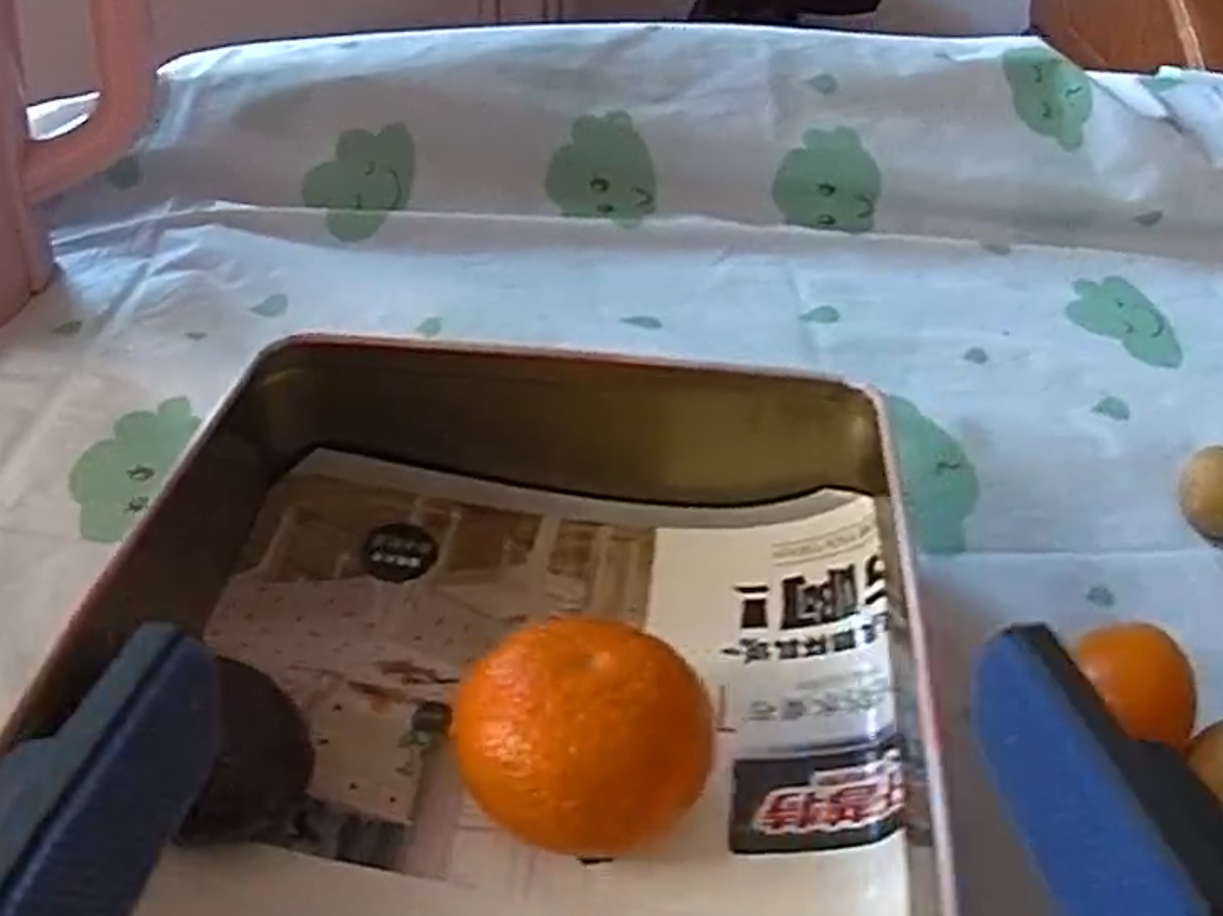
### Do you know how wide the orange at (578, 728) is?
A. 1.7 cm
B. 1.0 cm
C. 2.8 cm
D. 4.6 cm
D

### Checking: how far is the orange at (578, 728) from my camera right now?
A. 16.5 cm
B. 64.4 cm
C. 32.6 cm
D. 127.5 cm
A

